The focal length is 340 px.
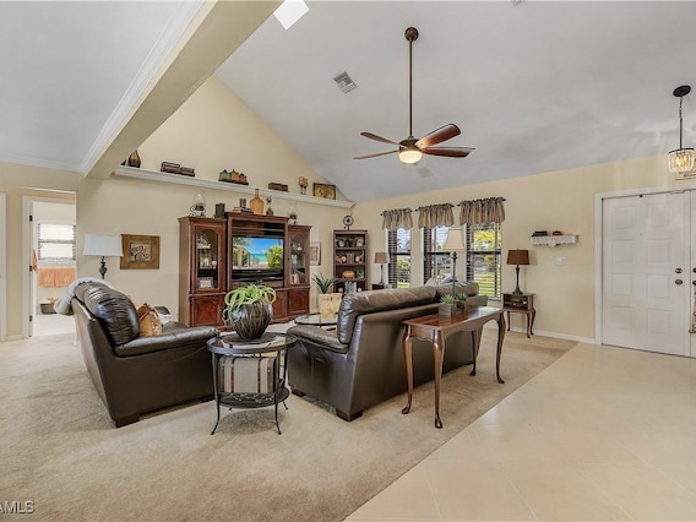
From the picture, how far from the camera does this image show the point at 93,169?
14.5ft

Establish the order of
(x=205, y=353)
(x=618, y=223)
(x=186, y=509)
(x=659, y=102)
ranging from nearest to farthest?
(x=186, y=509), (x=205, y=353), (x=659, y=102), (x=618, y=223)

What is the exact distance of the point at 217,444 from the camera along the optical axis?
2.28 m

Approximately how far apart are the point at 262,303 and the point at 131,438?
4.14ft

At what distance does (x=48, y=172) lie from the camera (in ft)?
14.9

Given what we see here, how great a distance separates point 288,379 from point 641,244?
5.01 m

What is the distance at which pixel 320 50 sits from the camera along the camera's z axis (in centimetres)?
456

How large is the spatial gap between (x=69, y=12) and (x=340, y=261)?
233 inches

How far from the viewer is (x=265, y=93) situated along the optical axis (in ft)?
19.3

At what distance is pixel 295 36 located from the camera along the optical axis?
444cm

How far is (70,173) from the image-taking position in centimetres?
473

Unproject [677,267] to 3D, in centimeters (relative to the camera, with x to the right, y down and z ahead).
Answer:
(424, 9, 451)

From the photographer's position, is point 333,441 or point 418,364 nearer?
point 333,441

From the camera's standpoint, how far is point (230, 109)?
630cm

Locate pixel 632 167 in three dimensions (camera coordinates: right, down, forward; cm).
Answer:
(391, -129, 478)

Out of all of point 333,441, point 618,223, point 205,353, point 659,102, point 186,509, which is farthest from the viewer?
point 618,223

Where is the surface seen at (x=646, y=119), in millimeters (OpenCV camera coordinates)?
(3661, -1738, 4280)

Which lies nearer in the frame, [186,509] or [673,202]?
[186,509]

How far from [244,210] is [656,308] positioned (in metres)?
6.29

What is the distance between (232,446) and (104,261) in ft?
13.4

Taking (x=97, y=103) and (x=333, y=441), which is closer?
(x=333, y=441)

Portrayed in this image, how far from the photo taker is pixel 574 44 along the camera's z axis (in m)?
3.62

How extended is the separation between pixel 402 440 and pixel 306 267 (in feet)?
15.8
